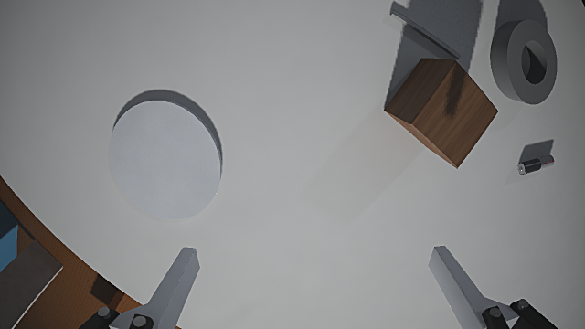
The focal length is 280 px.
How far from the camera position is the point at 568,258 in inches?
9.11

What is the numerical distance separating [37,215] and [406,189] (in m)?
0.350

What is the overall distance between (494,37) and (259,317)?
0.307 metres

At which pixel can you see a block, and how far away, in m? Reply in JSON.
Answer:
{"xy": [442, 109], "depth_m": 0.124}

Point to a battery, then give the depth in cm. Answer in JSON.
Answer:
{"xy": [536, 164], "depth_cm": 17.0}

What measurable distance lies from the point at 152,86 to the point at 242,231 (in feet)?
0.396

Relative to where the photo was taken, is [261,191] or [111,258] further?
[111,258]

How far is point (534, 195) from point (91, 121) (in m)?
0.387

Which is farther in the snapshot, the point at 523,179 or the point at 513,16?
the point at 523,179

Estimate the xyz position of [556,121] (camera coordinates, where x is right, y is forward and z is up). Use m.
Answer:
(0.239, 0.166, 0.039)

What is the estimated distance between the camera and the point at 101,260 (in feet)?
0.697

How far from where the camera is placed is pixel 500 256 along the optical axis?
21.6 centimetres

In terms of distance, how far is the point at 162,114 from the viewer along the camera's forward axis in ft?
0.531

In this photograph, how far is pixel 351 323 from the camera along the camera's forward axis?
0.784 feet

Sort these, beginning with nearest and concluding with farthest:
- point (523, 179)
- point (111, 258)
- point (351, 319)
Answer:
point (523, 179) → point (111, 258) → point (351, 319)

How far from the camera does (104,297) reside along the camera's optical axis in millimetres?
1322

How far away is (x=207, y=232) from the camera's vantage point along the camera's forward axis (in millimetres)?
198

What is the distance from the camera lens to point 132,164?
0.570ft

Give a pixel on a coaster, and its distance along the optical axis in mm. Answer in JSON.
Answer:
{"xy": [165, 159], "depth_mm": 173}

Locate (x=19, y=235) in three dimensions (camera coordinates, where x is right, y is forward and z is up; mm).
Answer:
(-1872, 1183, -486)
